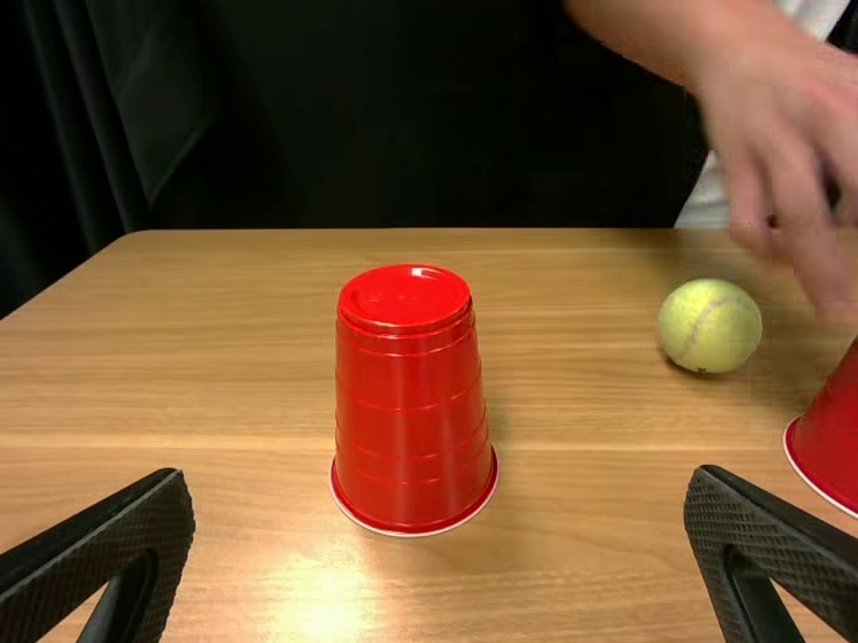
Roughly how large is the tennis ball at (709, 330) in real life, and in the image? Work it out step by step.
Actual size ≈ 6.6 cm
Opposite edges: (709, 279), (709, 374)
Size in pixels = 374 - 279 = 95 px
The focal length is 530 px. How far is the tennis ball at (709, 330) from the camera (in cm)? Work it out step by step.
Depth = focal length × actual size / size in pixels = 530 × 6.6 / 95 = 36.8 cm
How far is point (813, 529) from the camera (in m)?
0.064
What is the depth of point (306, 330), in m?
0.428
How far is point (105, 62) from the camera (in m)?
0.615
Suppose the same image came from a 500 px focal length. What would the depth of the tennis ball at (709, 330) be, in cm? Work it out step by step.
Depth = focal length × actual size / size in pixels = 500 × 6.6 / 95 = 34.7 cm
